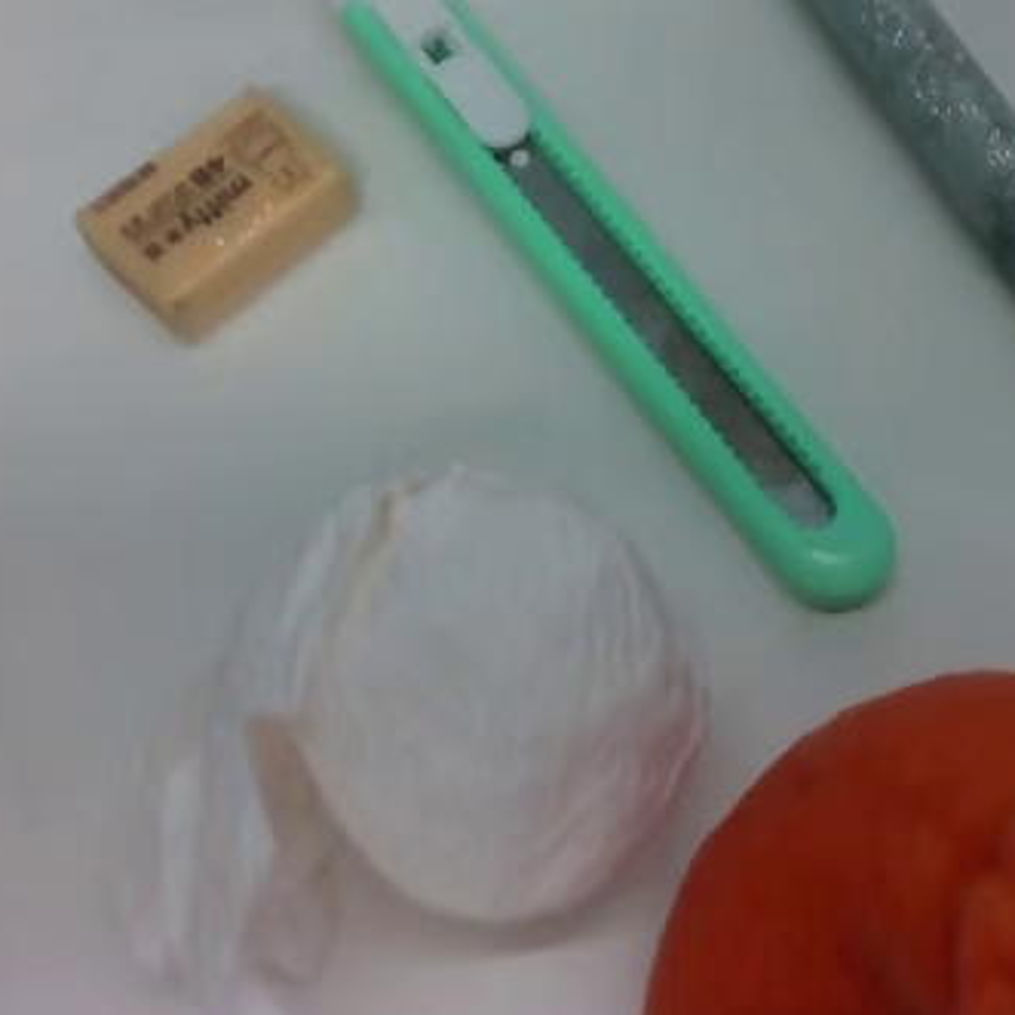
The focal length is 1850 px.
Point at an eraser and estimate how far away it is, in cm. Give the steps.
Pixel: (197, 231)
Opposite edges: (127, 285), (316, 138)
Size in pixels = √((316 - 127)² + (285 - 138)²) = 239 px
Actual size ≈ 3.3 cm
Depth = focal length · actual size / size in pixels = 1850 · 3.3 / 239 = 25.5 cm
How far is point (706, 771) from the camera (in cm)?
22.9
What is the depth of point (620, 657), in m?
0.196
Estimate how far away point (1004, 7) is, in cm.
29.0
